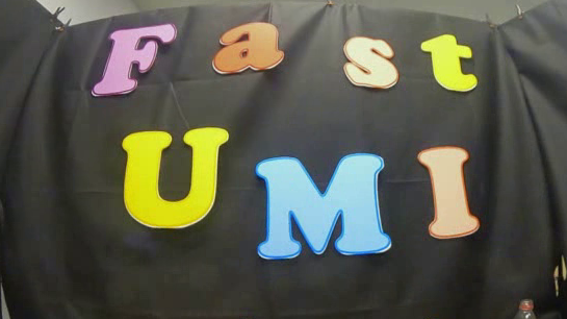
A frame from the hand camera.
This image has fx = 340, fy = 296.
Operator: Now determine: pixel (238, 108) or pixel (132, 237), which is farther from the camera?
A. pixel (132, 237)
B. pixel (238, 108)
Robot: B.
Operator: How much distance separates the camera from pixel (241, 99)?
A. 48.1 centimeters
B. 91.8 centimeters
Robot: B.
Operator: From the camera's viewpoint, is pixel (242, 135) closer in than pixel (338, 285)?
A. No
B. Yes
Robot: A.
